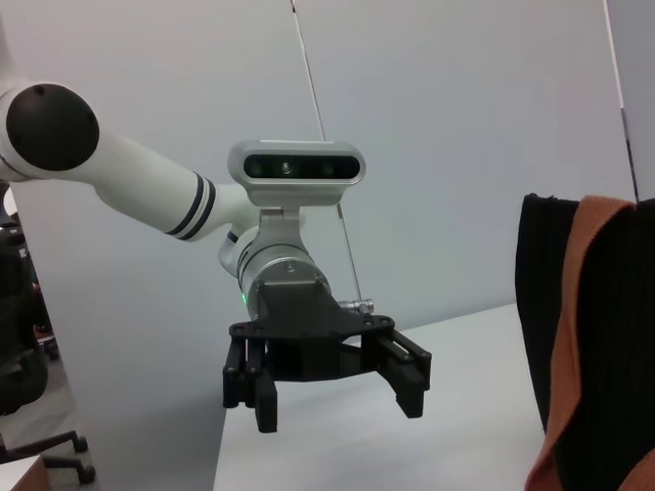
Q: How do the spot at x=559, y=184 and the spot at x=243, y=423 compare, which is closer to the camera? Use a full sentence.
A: Of the spot at x=559, y=184 and the spot at x=243, y=423, the camera is closer to the spot at x=243, y=423.
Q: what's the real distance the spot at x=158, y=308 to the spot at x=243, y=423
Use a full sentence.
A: Going straight from the spot at x=158, y=308 to the spot at x=243, y=423 covers 248 millimetres.
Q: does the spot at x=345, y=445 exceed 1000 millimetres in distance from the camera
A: no
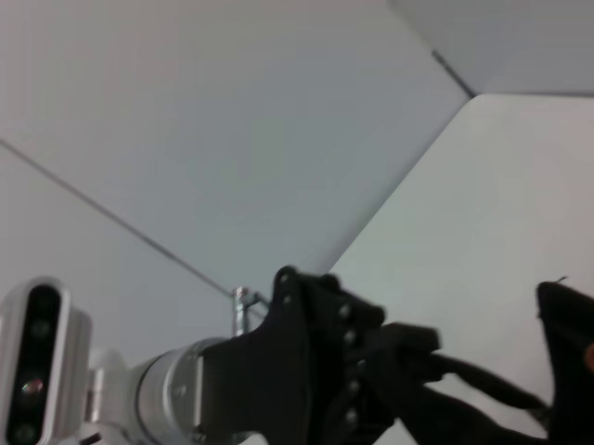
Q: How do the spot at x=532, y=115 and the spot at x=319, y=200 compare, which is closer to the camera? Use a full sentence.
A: Of the spot at x=532, y=115 and the spot at x=319, y=200, the camera is closer to the spot at x=532, y=115.
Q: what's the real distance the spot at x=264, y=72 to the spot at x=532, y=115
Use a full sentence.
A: Going straight from the spot at x=264, y=72 to the spot at x=532, y=115 covers 302 millimetres.
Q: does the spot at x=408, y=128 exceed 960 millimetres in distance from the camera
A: no
